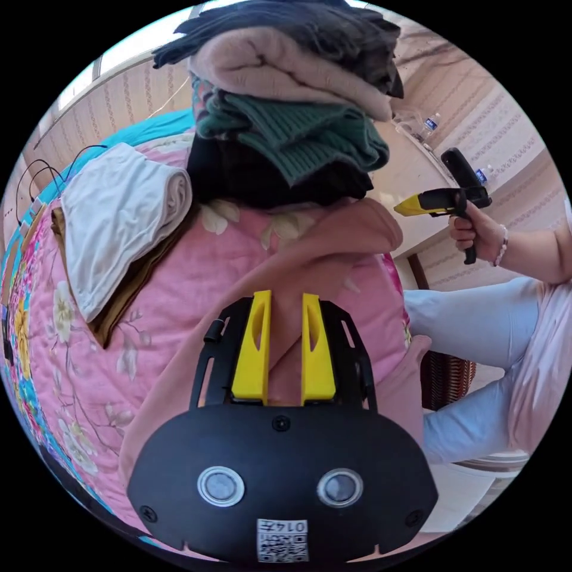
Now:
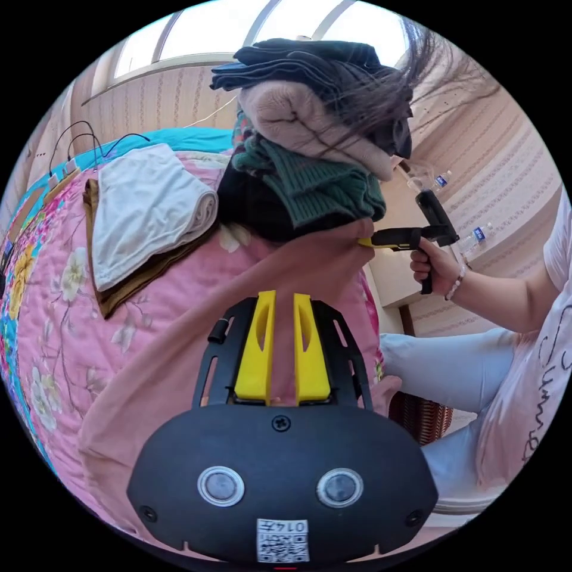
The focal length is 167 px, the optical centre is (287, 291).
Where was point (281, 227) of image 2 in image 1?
[273, 189]
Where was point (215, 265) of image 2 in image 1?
[204, 254]
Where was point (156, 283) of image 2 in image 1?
[144, 293]
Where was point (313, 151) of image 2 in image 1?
[293, 95]
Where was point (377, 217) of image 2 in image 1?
[382, 162]
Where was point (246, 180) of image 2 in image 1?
[218, 147]
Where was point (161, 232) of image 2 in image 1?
[134, 233]
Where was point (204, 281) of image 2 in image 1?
[197, 276]
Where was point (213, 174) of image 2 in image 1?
[180, 155]
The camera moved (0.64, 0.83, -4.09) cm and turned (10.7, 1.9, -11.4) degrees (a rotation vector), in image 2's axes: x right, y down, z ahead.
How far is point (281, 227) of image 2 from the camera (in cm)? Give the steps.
Same point in image 1: (273, 189)
Lens distortion: too large to triangulate
Depth by eye ≈ 24.1 cm
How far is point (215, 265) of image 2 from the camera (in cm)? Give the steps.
Same point in image 1: (204, 254)
Lens distortion: too large to triangulate
Depth by eye ≈ 23.3 cm
